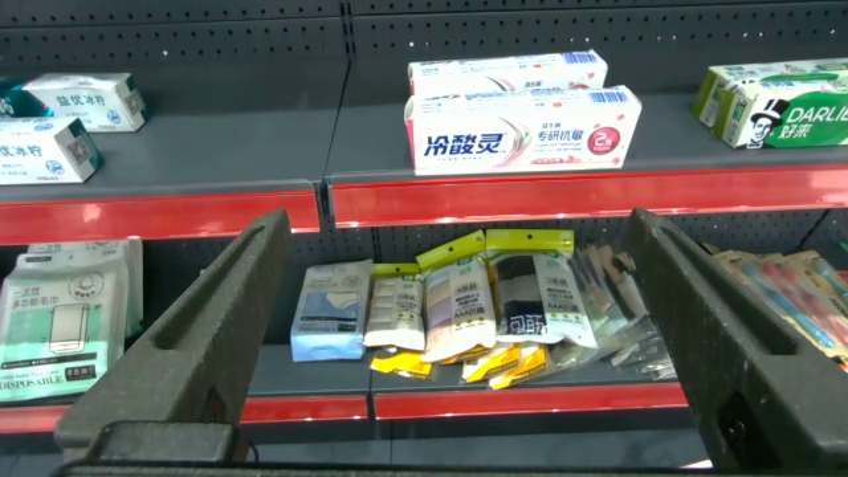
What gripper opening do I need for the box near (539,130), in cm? around 6.3 centimetres
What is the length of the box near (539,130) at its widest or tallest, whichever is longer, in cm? around 18.2 centimetres
